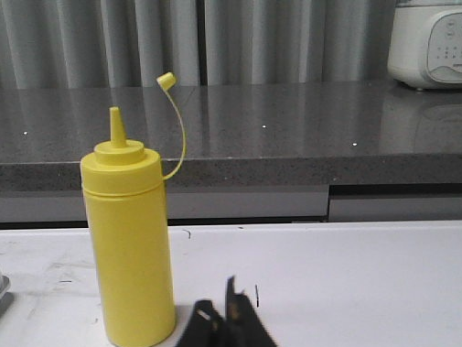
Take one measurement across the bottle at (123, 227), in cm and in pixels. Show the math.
Actual span ≈ 5.9 cm
Opposite edges: (91, 231), (166, 224)
Span in pixels = √((166 - 91)² + (231 - 224)²) = 75 px
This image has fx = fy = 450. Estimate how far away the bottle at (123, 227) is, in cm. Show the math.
Distance from the camera = focal length · actual span / span in pixels = 450 · 5.9 / 75 = 35.4 cm
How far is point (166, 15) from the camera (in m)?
1.114
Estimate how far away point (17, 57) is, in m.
1.127
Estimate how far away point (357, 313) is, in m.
0.422
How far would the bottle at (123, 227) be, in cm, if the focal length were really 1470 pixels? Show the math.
Distance from the camera = focal length · actual span / span in pixels = 1470 · 5.9 / 75 = 115.6 cm
